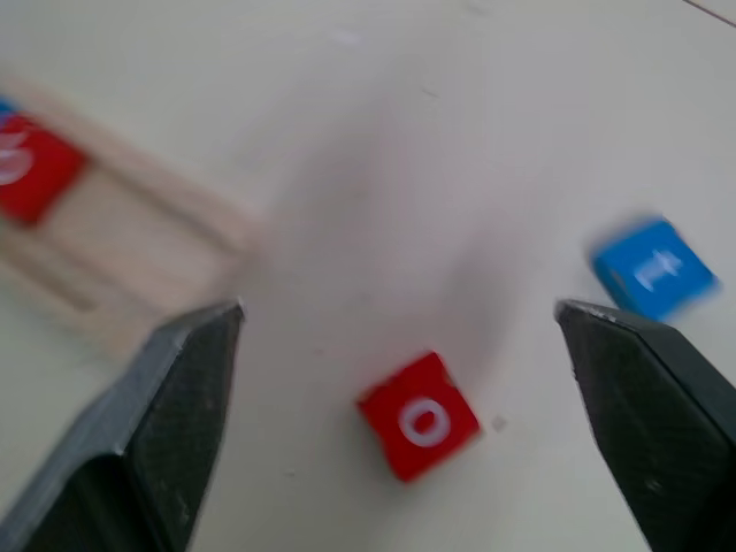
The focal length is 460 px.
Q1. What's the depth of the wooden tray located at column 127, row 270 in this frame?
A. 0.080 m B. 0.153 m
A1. B

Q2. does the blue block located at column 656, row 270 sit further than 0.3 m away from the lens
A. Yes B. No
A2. B

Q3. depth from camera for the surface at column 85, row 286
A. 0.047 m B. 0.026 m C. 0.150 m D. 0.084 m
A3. C

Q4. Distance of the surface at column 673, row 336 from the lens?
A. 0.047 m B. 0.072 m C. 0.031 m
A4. B

